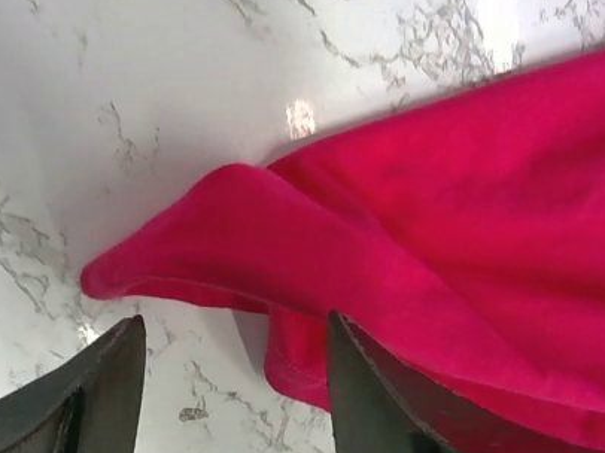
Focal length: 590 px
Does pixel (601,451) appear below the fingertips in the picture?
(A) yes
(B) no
(A)
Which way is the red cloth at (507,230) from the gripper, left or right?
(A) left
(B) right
(B)
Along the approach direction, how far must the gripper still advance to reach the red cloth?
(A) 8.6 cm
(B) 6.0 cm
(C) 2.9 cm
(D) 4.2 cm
(B)
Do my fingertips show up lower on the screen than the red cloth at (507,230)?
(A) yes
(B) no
(A)
